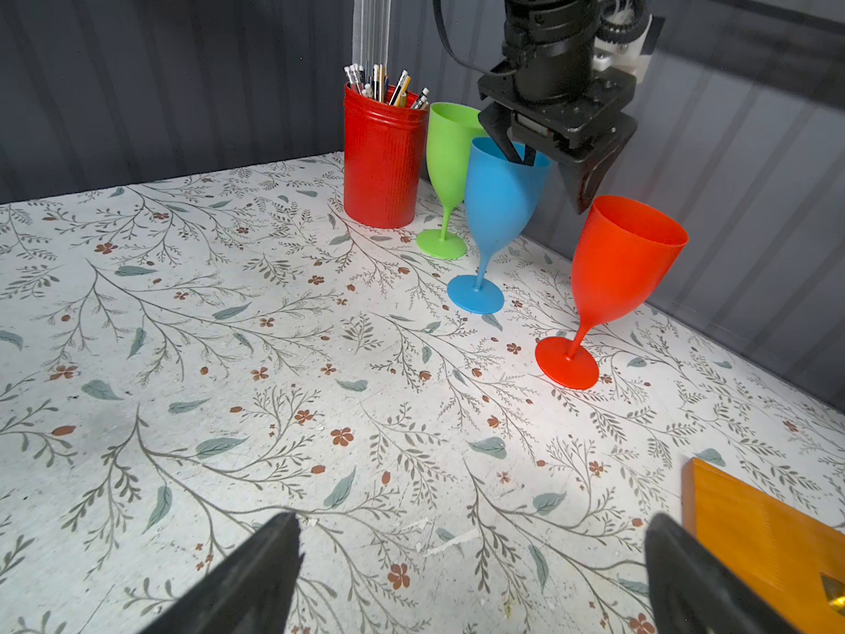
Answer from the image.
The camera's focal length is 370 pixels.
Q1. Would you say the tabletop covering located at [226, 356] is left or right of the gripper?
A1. Left for the tabletop covering located at [226, 356].

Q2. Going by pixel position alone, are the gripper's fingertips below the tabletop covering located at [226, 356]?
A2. Yes.

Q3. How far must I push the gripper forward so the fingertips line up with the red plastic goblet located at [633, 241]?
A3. 220 millimetres forward.

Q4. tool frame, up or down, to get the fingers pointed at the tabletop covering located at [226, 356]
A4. It's down in the gripper's frame.

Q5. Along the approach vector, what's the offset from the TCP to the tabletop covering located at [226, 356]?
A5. 216 millimetres or so.

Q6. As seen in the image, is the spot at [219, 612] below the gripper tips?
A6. Yes.

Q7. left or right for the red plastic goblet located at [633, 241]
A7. That's right.

